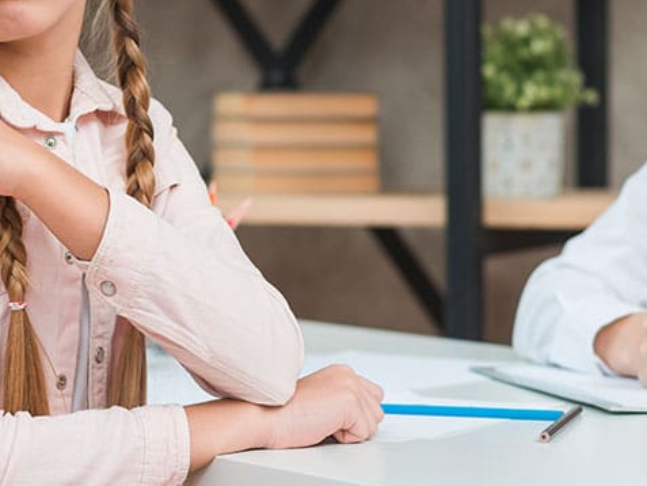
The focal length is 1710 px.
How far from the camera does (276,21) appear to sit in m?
3.00

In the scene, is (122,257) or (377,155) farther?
(377,155)

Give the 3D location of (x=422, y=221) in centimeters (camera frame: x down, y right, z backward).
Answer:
(-3, 14, -245)

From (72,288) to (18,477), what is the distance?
16 centimetres

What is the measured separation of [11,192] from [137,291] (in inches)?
3.9

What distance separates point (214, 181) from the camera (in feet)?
8.77

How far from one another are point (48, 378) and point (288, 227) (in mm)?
1878

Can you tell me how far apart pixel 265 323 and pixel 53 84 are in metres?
0.23

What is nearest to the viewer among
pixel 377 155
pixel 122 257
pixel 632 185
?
pixel 122 257

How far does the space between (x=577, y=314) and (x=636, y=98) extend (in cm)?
124

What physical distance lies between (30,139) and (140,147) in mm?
79

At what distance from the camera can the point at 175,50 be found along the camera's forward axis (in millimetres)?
3074

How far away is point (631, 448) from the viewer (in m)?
1.10

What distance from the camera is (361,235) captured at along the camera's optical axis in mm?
2976

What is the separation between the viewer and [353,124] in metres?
2.61

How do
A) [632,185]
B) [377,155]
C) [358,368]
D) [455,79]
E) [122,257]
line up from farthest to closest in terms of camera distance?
1. [377,155]
2. [455,79]
3. [632,185]
4. [358,368]
5. [122,257]

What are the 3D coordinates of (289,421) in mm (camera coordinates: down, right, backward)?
(116, -22, -1124)

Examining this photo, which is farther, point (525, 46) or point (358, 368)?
point (525, 46)

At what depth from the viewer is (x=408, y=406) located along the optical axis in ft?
4.14

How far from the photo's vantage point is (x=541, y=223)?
2366 mm

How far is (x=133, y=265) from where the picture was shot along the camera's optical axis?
3.52 ft

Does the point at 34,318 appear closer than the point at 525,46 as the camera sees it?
Yes

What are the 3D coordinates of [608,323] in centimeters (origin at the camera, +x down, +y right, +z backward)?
(7, 26, -153)
